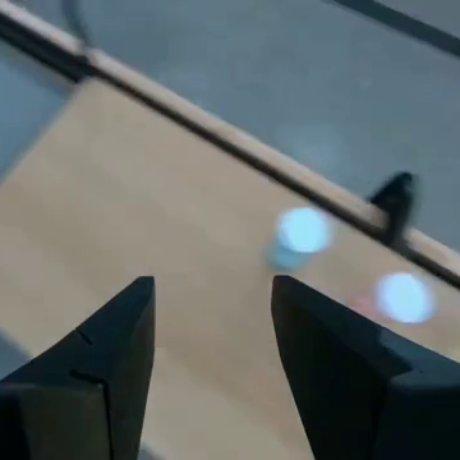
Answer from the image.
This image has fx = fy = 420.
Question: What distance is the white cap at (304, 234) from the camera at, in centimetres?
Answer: Estimated at 22.6 cm.

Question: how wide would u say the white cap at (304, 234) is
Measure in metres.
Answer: 0.028 m or so.

